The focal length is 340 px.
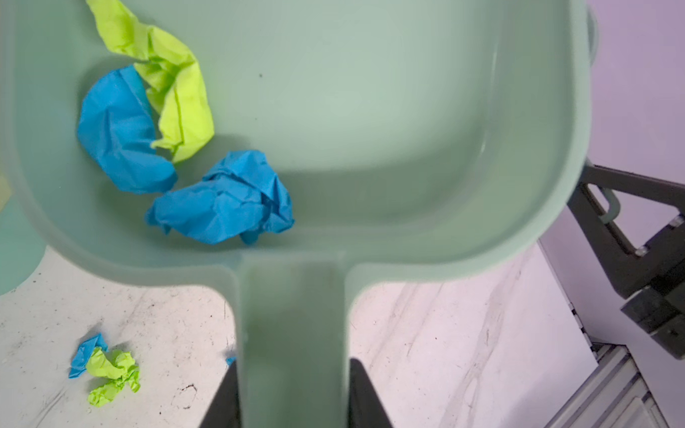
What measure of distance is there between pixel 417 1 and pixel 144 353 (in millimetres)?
363

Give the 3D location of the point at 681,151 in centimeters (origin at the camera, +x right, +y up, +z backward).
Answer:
(43.4, 8.0, -49.9)

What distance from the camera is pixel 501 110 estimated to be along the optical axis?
0.343 feet

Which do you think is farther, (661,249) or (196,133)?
(661,249)

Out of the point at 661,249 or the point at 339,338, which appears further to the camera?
the point at 661,249

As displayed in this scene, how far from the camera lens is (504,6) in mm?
103

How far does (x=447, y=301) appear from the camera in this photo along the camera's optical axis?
0.500m

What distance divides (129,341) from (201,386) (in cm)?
8.3

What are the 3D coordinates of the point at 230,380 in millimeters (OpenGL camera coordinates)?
(-29, -39, -85)

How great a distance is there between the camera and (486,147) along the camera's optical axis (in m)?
0.109

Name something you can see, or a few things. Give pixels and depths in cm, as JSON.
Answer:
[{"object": "dustpan", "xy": [372, 47], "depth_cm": 10.5}]

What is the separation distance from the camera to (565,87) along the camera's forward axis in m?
0.085

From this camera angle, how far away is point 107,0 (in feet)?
0.289

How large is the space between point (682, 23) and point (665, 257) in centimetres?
41.0

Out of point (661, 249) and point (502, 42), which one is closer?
point (502, 42)

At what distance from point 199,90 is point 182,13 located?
0.075 ft

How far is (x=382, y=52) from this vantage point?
105mm

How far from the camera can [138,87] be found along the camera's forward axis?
0.097 metres
